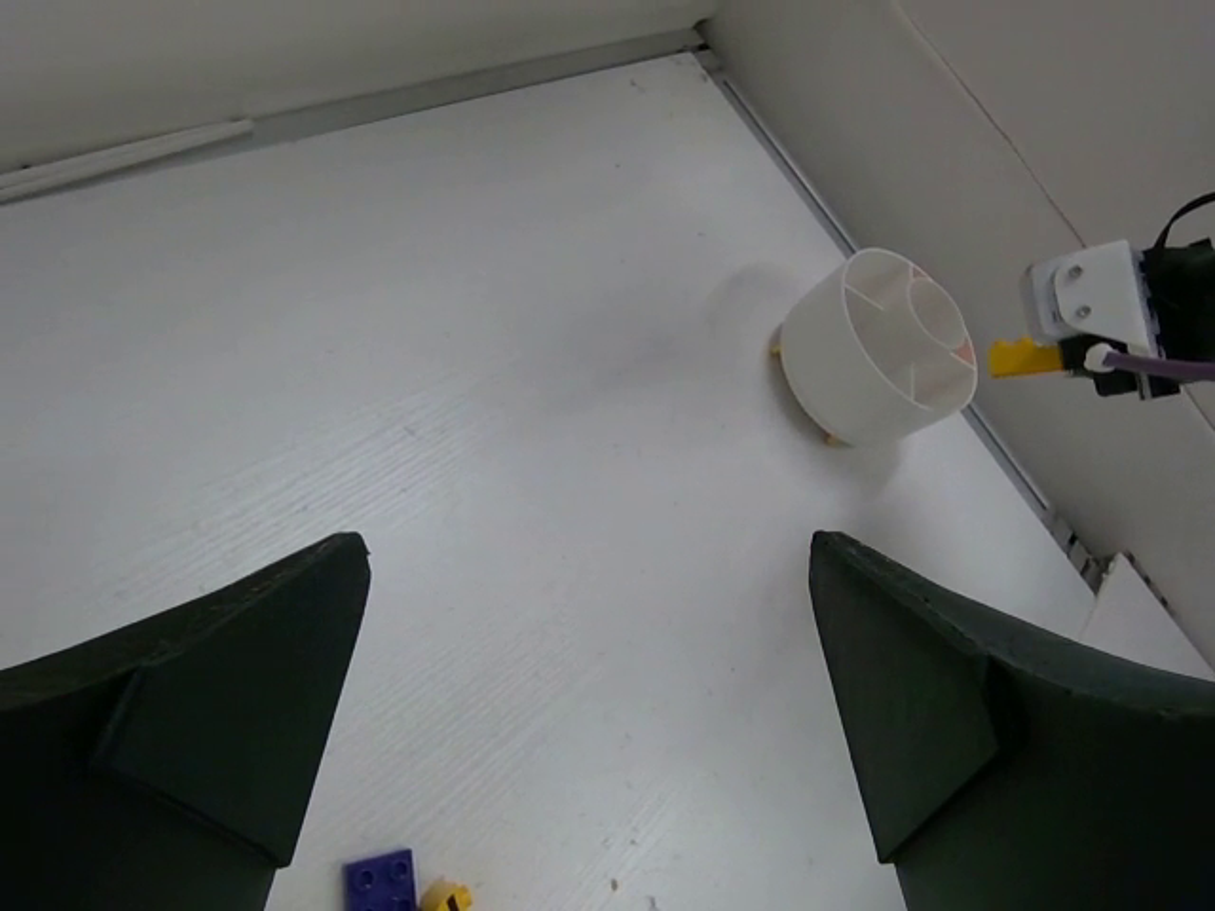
### Please work out how wide the bowl at x=878, y=348 is.
5.7 in

### Is the purple brick at x=380, y=879 farther from the camera than the bowl at x=878, y=348, or is it the other way around?
The bowl

### What's the camera's distance to the metal rail at x=1035, y=498?
31.1 in

